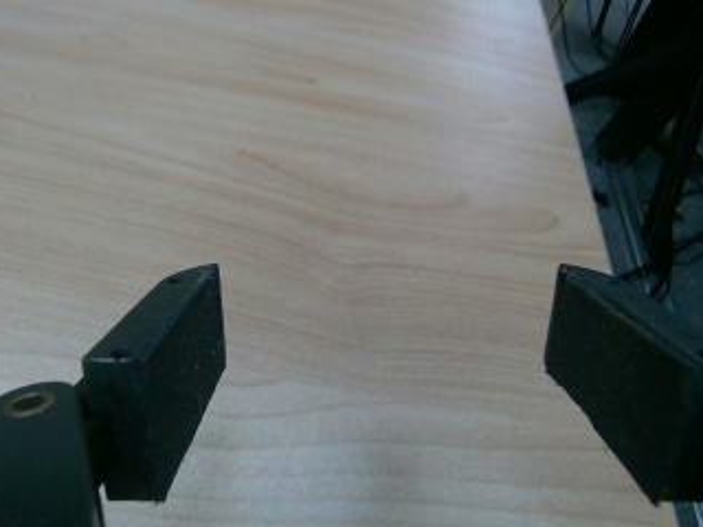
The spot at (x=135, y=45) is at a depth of 22.3 cm.
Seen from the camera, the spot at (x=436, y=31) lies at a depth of 27.8 cm.
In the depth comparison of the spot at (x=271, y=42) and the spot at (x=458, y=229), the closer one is the spot at (x=458, y=229).
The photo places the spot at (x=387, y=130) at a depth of 22.2 cm.
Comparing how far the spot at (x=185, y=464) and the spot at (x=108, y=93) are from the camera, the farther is the spot at (x=108, y=93).
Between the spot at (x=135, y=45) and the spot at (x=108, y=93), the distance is 3.6 cm.
